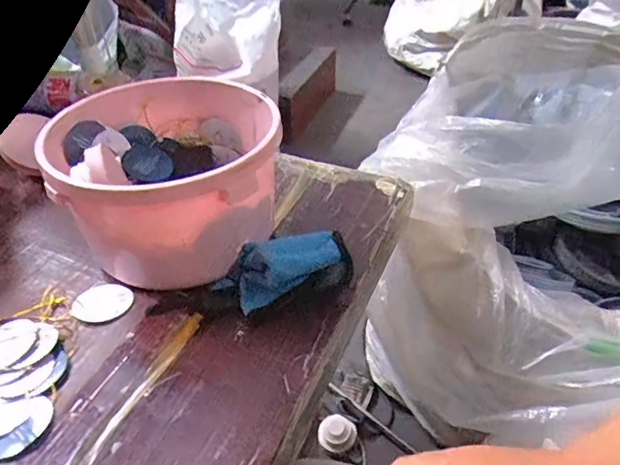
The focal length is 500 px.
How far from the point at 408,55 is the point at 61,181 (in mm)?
2581

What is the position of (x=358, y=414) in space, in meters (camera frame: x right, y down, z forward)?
(0.110, 0.413, 1.131)

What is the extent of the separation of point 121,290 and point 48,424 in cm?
14.1

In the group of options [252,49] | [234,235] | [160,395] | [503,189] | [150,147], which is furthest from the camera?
[252,49]

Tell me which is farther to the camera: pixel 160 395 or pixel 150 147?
pixel 150 147

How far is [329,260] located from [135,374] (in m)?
0.192

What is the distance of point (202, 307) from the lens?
1.529 ft

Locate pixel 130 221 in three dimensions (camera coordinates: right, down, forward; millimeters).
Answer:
(-155, -10, 428)

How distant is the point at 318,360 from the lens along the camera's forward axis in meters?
0.432

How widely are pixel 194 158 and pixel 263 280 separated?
0.204 meters

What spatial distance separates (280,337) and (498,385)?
0.372m

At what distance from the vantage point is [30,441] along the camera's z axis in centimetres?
37.2

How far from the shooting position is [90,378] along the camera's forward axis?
0.412 metres

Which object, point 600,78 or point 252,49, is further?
point 252,49

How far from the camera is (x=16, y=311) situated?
47.0 cm

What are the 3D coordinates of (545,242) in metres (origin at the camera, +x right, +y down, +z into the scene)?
(0.379, 0.015, 0.800)

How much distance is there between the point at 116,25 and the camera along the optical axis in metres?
2.033

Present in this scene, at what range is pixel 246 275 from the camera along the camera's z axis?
0.462 meters

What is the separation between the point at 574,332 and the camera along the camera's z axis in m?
0.618

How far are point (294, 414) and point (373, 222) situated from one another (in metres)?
0.268

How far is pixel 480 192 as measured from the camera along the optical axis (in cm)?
64.0

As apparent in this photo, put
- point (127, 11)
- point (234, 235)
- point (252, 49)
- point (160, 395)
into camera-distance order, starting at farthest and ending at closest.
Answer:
point (127, 11) → point (252, 49) → point (234, 235) → point (160, 395)

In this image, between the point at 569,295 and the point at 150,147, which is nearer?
the point at 150,147
